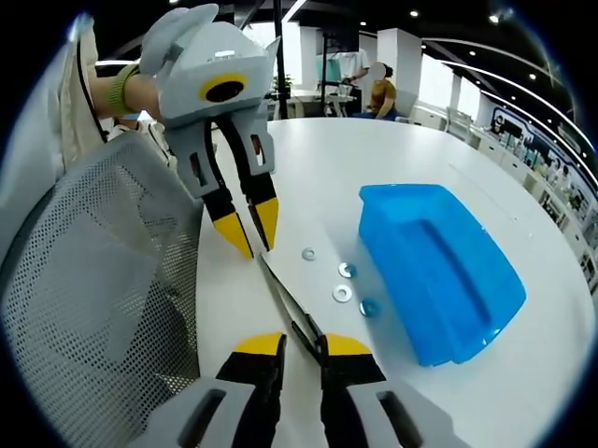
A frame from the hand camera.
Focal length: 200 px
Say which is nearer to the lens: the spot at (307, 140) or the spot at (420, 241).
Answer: the spot at (420, 241)
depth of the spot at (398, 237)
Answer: 133 millimeters
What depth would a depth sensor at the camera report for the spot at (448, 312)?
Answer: 134 millimeters
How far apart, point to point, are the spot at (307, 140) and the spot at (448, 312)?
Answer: 440 millimeters
